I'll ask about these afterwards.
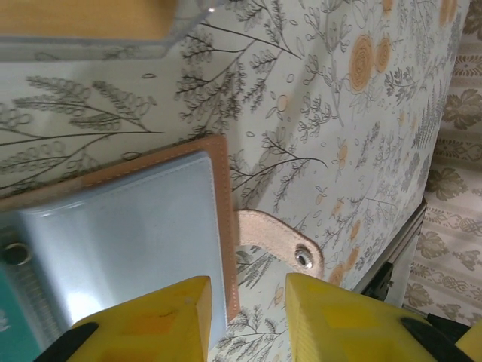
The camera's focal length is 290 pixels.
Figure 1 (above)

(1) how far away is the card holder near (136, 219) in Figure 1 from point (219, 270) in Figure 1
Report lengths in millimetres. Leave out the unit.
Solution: 56
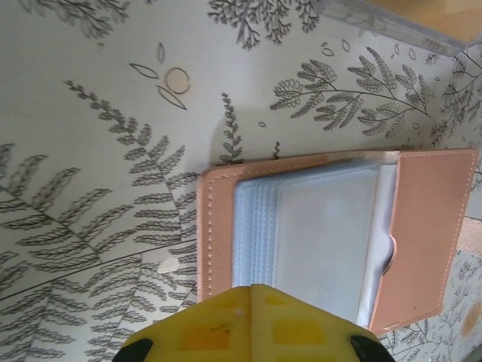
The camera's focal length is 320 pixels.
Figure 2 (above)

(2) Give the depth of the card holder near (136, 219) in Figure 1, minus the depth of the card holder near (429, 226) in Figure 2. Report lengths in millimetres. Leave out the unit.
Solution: -69
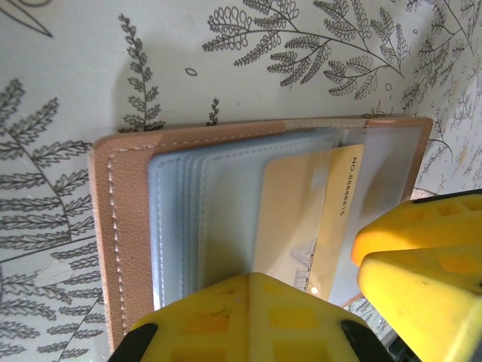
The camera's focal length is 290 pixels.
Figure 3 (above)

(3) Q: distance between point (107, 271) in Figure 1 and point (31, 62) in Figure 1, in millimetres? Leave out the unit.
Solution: 64
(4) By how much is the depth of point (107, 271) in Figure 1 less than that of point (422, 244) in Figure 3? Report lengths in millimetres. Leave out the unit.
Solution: 23
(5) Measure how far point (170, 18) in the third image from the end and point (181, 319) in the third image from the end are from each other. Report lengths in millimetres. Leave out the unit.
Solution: 80
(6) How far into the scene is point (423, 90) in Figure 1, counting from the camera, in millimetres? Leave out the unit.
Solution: 358
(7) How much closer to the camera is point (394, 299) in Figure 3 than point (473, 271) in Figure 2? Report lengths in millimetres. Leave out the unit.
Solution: 177
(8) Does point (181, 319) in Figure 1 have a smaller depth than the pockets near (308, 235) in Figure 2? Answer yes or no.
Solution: Yes
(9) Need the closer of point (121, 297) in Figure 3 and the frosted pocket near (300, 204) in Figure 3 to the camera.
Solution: point (121, 297) in Figure 3
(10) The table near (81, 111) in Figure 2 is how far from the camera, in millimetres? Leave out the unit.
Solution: 80
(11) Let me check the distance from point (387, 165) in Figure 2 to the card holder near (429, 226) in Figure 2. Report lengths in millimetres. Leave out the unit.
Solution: 52
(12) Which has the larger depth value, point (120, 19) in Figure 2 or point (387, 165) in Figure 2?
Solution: point (387, 165) in Figure 2
